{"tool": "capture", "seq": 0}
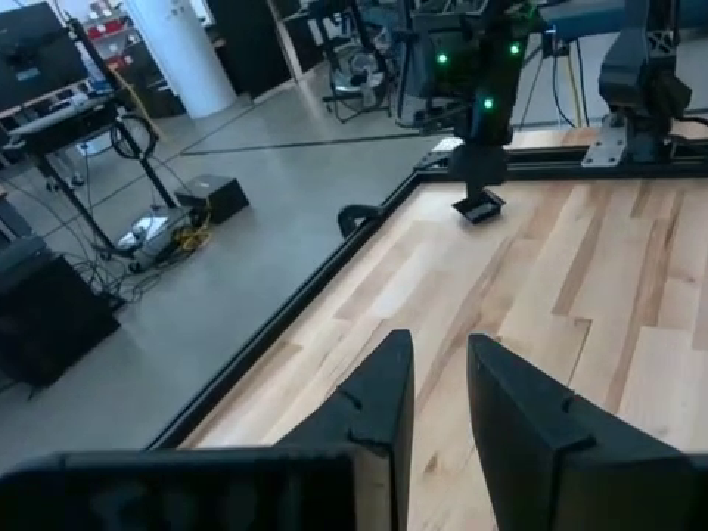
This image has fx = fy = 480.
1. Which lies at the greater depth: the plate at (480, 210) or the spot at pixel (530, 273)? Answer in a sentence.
The more distant is the plate at (480, 210).
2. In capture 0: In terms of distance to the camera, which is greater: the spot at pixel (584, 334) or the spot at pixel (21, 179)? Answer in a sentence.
It's the spot at pixel (21, 179).
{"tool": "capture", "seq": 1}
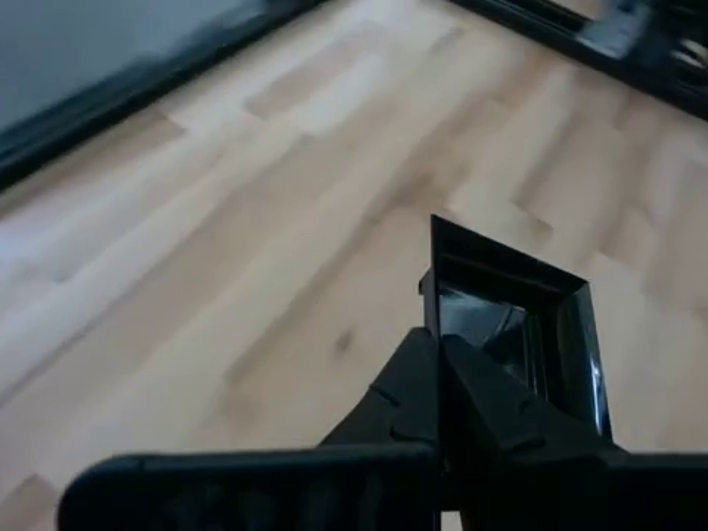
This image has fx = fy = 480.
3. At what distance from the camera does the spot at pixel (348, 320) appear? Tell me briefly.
Estimated at 0.34 metres.
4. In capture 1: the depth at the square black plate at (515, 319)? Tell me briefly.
0.13 metres from the camera.
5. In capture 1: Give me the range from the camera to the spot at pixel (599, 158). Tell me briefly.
0.46 metres or so.
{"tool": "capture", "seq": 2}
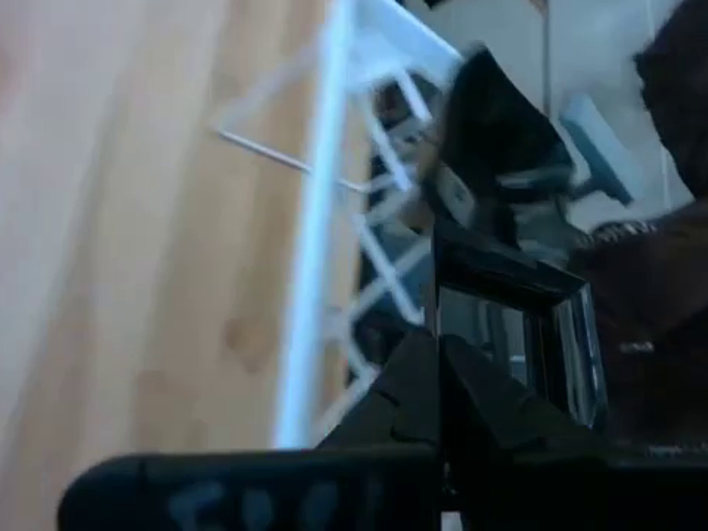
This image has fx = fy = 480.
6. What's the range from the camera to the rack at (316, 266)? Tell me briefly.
Maybe 0.17 metres.
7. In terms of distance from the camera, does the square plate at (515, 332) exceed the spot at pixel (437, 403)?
yes
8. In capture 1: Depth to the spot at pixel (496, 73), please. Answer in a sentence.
It's about 0.53 metres away.
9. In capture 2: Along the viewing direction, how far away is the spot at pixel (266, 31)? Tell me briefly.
Somewhere near 0.36 metres.
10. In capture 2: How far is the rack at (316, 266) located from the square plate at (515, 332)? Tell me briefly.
About 0.08 metres, straight-line.
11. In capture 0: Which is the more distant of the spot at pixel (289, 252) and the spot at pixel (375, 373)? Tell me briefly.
Farther: the spot at pixel (289, 252)
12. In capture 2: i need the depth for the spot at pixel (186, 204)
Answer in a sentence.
The depth is 0.30 metres.
